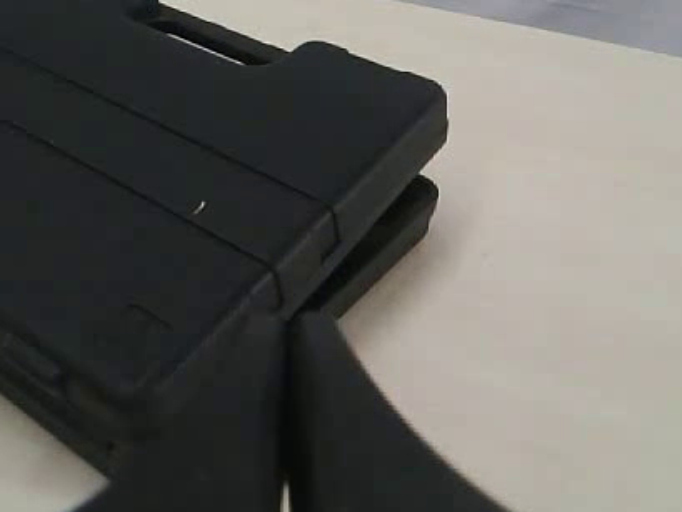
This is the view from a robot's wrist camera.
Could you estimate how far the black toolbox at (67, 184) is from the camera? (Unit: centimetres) 33.5 centimetres
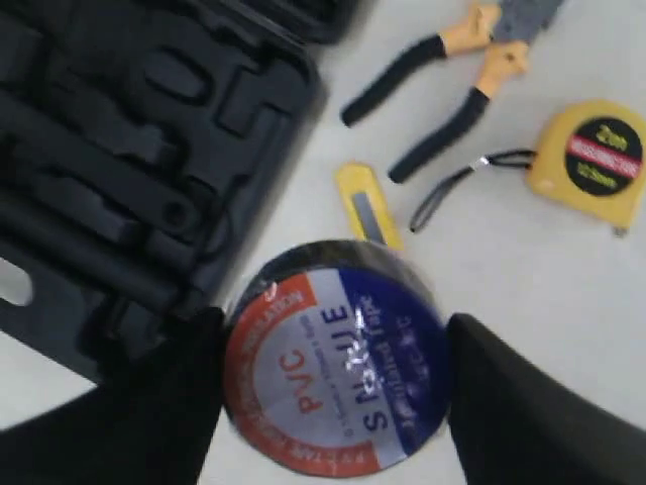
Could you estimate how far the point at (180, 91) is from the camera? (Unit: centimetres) 27.5 centimetres
